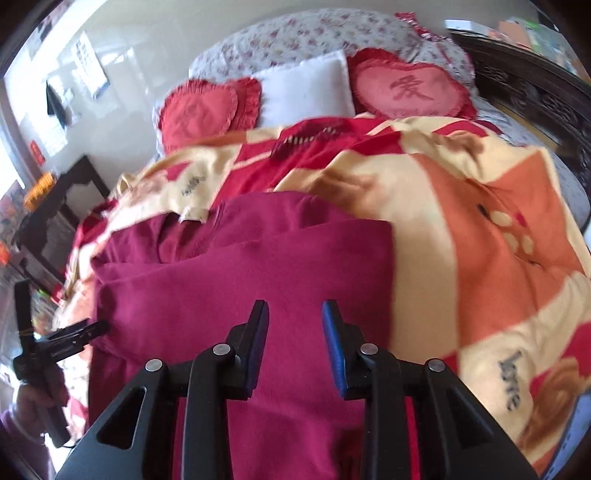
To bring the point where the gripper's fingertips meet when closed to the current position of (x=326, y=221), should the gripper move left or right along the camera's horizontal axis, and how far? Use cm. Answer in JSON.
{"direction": "right", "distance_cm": 2.3}

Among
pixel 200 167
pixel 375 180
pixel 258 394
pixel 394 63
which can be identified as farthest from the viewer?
pixel 394 63

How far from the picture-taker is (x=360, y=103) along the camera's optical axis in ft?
1.91

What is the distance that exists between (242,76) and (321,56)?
0.28 m

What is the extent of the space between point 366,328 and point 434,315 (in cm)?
7.2

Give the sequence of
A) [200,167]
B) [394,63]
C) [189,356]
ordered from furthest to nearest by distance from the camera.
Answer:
[394,63] → [200,167] → [189,356]

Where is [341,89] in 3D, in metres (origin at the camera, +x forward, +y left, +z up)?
(0.549, -0.134, 0.471)

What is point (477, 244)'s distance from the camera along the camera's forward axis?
0.17 meters

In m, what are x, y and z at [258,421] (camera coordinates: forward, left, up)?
(0.133, 0.029, -0.131)

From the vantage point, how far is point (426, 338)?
146 mm

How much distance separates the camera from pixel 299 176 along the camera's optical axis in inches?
9.67

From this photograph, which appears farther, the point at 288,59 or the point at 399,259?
the point at 288,59

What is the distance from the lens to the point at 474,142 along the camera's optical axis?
27.1cm

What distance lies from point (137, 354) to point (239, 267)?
0.17 m

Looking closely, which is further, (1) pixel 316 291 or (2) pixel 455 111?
(2) pixel 455 111

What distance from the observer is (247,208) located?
219 mm

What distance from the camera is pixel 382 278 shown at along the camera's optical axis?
14.8cm

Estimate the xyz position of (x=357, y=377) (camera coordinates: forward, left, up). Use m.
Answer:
(0.066, -0.021, -0.044)

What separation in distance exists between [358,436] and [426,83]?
0.79 metres

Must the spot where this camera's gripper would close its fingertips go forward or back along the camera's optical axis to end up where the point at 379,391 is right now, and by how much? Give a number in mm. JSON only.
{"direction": "back", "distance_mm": 74}

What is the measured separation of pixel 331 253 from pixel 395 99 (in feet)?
2.02

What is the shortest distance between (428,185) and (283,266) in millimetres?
172

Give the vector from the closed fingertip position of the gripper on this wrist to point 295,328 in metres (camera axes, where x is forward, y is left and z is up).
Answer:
(0.018, 0.002, -0.018)

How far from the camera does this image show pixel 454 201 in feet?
0.62

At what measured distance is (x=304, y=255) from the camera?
0.537 ft

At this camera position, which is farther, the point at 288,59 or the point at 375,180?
the point at 288,59

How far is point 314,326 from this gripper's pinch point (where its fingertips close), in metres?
0.02
